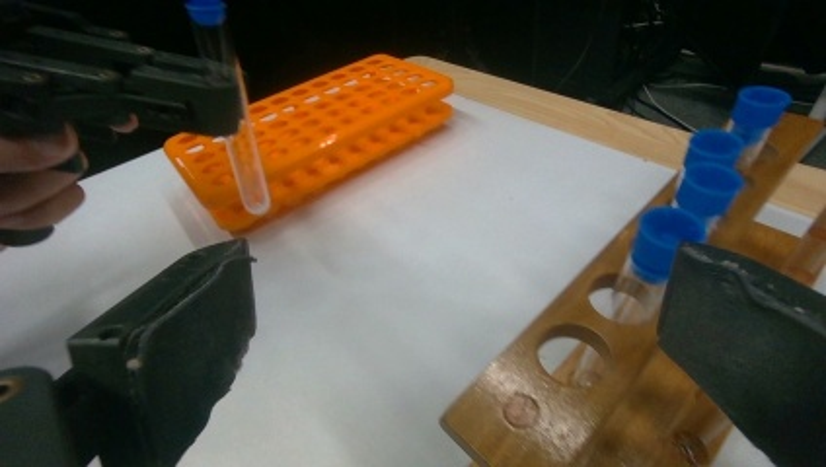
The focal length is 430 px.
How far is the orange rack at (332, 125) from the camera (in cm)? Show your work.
True size ≈ 23.5 cm
Edges: (194, 189), (451, 84)
Apparent size = √((451 - 194)² + (189 - 84)²) = 278 px
Depth = focal length · true size / apparent size = 430 · 23.5 / 278 = 36.3 cm
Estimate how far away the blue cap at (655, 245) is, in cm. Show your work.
True size ≈ 2.1 cm
Edges: (633, 269), (687, 212)
Apparent size = √((687 - 633)² + (269 - 212)²) = 79 px
Depth = focal length · true size / apparent size = 430 · 2.1 / 79 = 11.4 cm
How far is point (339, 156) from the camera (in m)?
0.363
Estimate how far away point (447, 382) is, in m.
0.223
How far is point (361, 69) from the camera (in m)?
0.443
